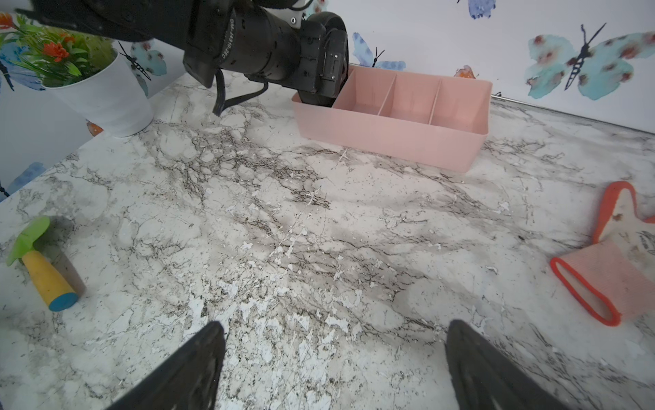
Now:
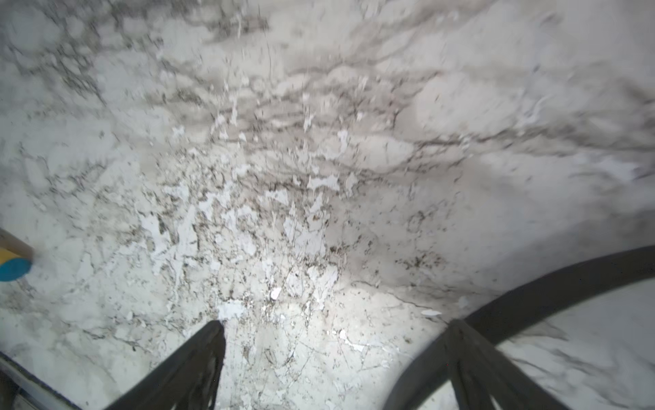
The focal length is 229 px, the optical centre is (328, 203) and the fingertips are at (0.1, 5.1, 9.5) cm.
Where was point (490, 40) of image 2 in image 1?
[457, 269]
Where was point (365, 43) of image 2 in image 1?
[385, 240]
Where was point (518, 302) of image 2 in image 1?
out of view
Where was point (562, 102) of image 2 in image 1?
[498, 325]
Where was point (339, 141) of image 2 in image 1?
[355, 297]
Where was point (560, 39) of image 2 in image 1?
[497, 284]
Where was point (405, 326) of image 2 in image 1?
out of view
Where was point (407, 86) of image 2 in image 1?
[405, 277]
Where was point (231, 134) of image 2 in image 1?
[283, 262]
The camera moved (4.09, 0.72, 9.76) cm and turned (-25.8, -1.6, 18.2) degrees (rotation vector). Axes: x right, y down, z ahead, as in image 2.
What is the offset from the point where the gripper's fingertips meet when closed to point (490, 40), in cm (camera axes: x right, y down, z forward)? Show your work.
Match in image 1: (457, 269)
Lens distortion: small, but non-square pixels can throw off triangulation
Depth ≈ 16.2 cm
Right of the camera ≈ 11.4 cm
Down from the camera ≈ -10.8 cm
Offset = (right, down, depth) − fingertips = (11.4, -10.8, 16.2) − (0.1, 5.1, 9.5) = (11.3, -15.9, 6.7) cm
If I closed now, would that point be between the fingertips? no
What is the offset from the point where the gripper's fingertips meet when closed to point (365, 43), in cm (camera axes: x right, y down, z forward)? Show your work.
Match in image 1: (385, 240)
Lens distortion: small, but non-square pixels can throw off triangulation
Depth ≈ 18.3 cm
Right of the camera ≈ 2.9 cm
Down from the camera ≈ -11.9 cm
Offset = (right, down, depth) − fingertips = (2.9, -11.9, 18.3) − (0.1, 5.1, 9.5) = (2.8, -17.0, 8.8) cm
If I closed now, would that point be between the fingertips? no
